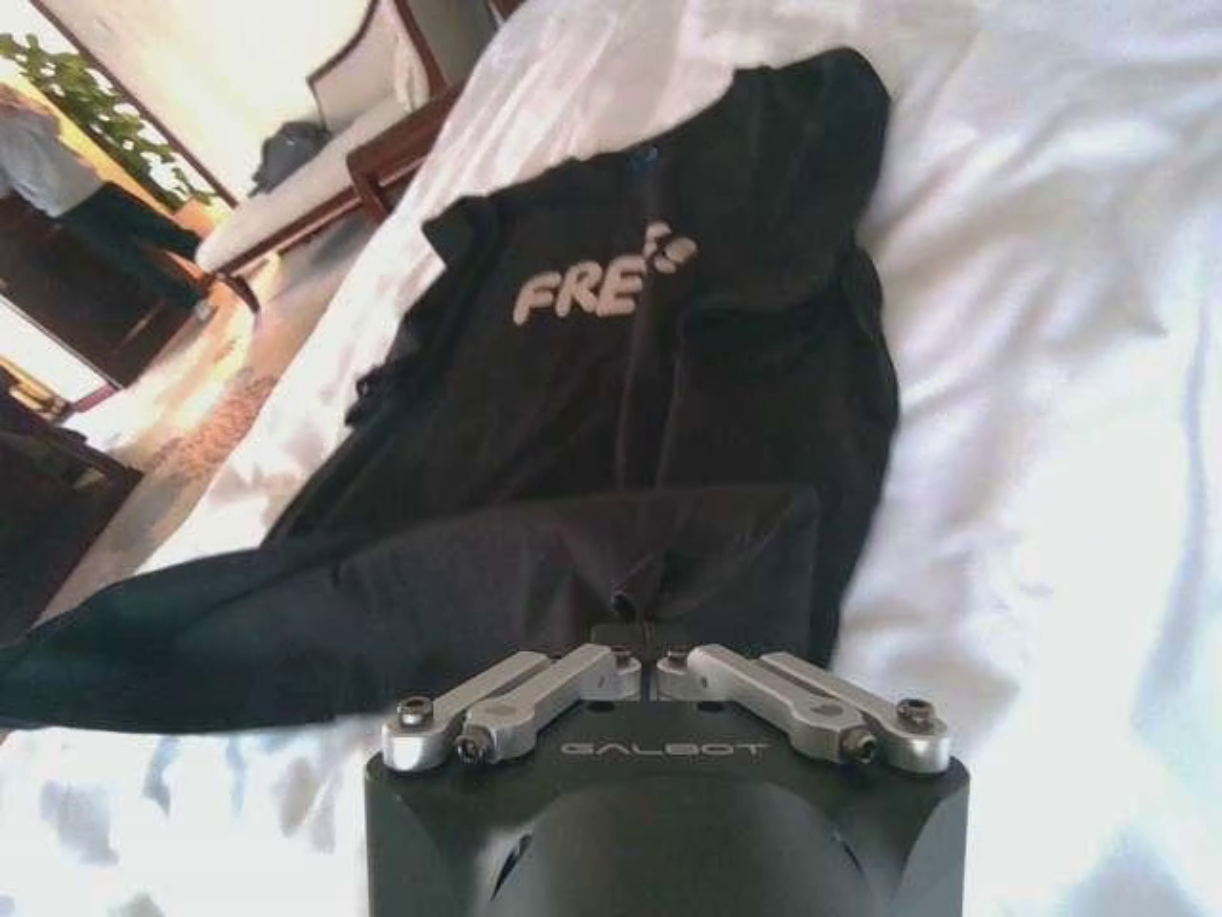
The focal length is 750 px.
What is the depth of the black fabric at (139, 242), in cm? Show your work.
True size ≈ 39.8 cm
Opposite edges: (121, 270), (159, 212)
Size in pixels = √((159 − 121)² + (270 − 212)²) = 69 px
Depth = focal length × true size / size in pixels = 750 × 39.8 / 69 = 432.6 cm
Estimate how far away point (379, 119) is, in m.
3.14
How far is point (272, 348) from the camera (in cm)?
319.5
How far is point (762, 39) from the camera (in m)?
0.67
